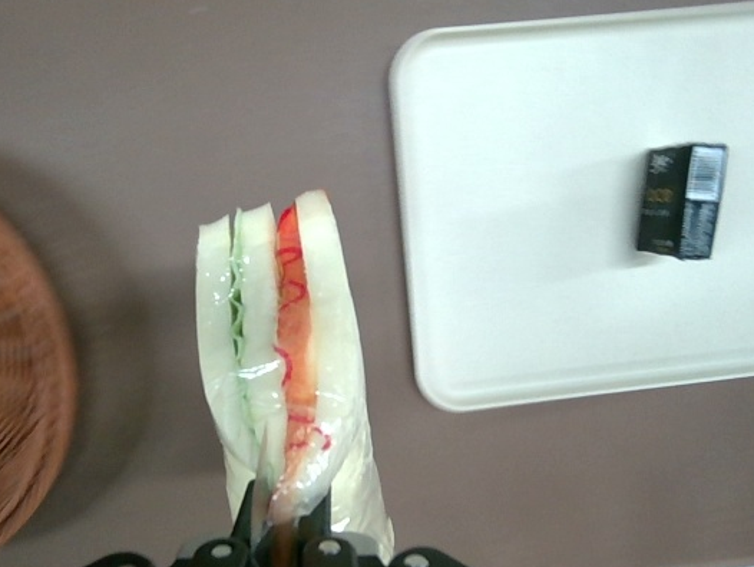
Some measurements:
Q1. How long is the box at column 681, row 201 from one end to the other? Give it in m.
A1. 0.070 meters

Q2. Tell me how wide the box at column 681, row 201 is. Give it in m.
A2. 0.048 meters

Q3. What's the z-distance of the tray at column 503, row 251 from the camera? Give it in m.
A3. 0.398 meters

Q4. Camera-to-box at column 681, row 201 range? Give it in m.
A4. 0.351 meters

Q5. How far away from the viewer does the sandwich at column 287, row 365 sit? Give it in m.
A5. 0.151 meters

